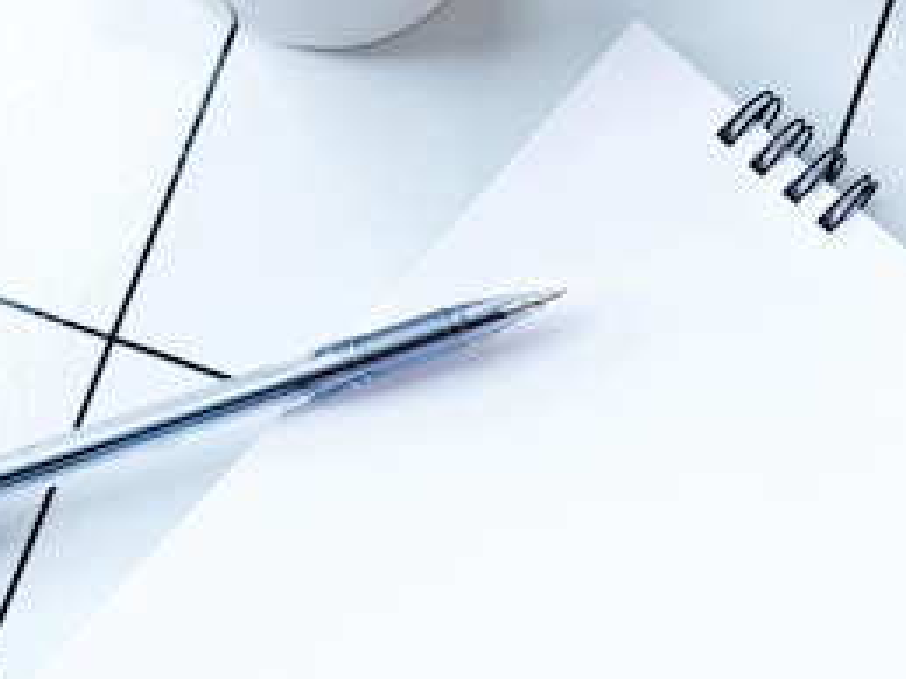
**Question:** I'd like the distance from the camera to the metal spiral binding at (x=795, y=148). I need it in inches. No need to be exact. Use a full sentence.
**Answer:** The camera sees the metal spiral binding at (x=795, y=148) at a depth of 25 inches.

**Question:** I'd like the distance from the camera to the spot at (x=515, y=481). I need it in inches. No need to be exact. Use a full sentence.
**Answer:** The camera sees the spot at (x=515, y=481) at a depth of 25 inches.

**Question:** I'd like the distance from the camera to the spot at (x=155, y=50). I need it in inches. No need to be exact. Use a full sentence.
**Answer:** The camera sees the spot at (x=155, y=50) at a depth of 26 inches.

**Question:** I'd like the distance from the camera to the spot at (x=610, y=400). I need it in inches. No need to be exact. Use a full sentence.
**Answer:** The camera sees the spot at (x=610, y=400) at a depth of 25 inches.

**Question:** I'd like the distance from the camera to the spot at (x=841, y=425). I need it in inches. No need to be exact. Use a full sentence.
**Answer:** The camera sees the spot at (x=841, y=425) at a depth of 25 inches.

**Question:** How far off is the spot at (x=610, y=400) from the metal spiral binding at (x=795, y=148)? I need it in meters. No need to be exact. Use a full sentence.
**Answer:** The actual distance between the metal spiral binding at (x=795, y=148) and the spot at (x=610, y=400) is close to 0.06 meters.

